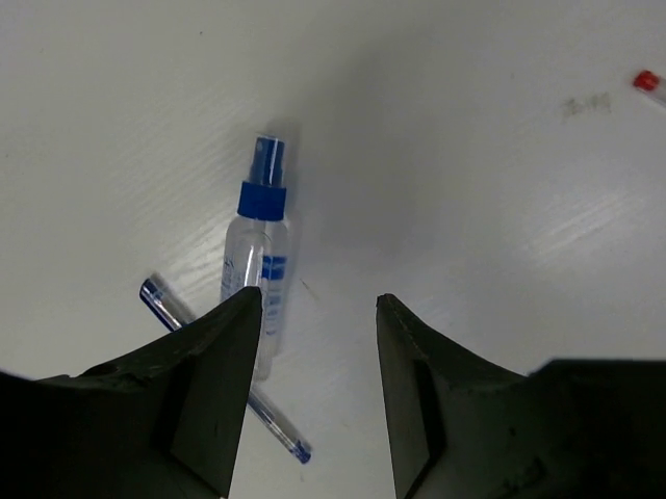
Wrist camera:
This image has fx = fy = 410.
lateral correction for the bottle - left
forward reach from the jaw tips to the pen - 44 millimeters
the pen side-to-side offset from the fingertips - 93 millimeters left
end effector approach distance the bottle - 64 millimeters
